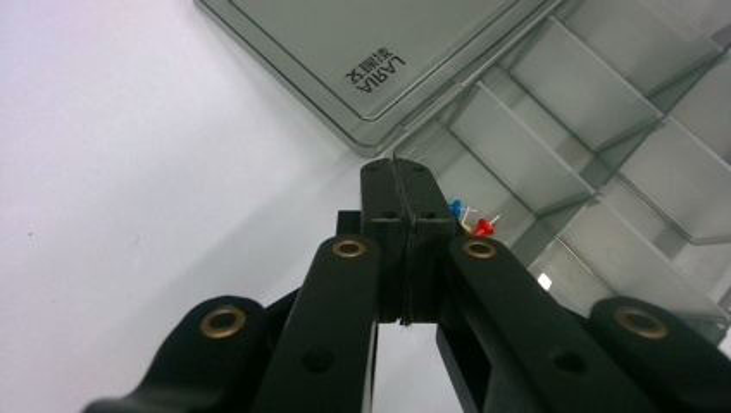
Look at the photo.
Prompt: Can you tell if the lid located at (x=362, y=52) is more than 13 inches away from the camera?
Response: no

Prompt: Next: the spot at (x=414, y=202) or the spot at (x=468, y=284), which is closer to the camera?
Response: Pretty sure it's the spot at (x=468, y=284).

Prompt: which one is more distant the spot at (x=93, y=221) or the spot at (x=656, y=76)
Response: The spot at (x=656, y=76) is farther.

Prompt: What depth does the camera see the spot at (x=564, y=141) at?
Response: Maybe 7.5 inches.

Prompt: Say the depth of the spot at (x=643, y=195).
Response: Looks like 7.2 inches.

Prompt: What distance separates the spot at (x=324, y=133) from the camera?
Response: 7.2 inches.

